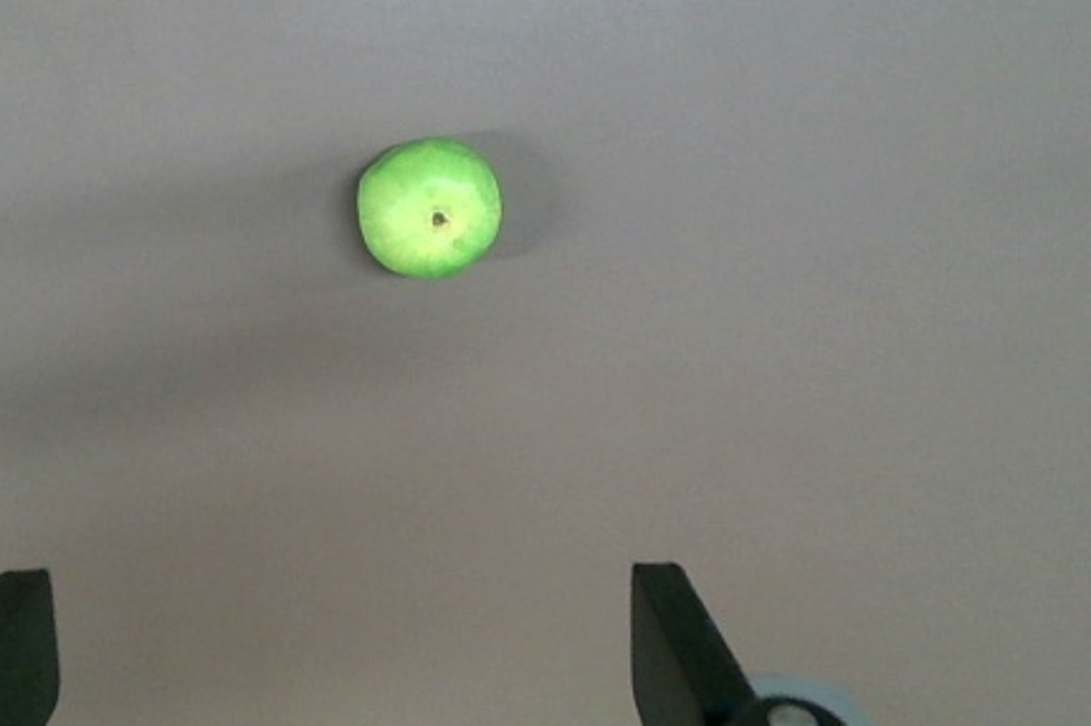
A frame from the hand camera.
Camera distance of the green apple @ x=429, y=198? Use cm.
51
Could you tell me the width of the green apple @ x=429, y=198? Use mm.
76
